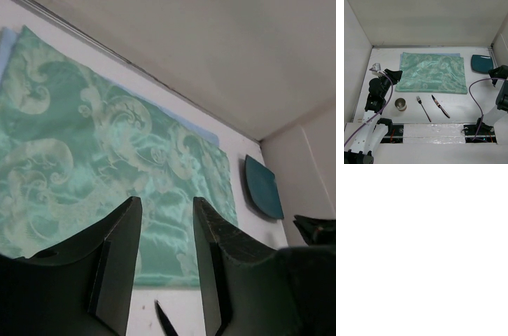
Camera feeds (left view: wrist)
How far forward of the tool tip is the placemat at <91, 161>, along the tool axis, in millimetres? Only counting the approach direction, the placemat at <91, 161> is forward of the fingertip plane by 203 mm.
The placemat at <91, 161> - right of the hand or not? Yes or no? No
